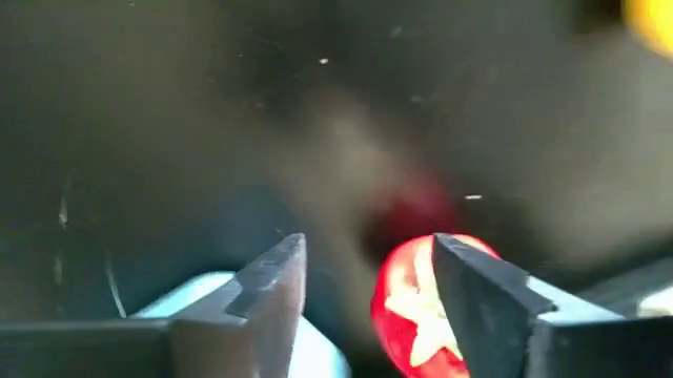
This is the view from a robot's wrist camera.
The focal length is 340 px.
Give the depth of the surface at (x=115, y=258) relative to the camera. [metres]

Approx. 0.173 m.

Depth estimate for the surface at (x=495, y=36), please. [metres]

Approx. 0.142 m.

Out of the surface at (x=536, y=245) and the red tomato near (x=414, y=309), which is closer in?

The red tomato near (x=414, y=309).

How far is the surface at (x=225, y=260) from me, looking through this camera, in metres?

Approx. 0.181 m.

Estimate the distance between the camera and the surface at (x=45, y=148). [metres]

Approx. 0.144 m.

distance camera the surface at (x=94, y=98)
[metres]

Approx. 0.136 m.

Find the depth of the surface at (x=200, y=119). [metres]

Approx. 0.145 m.

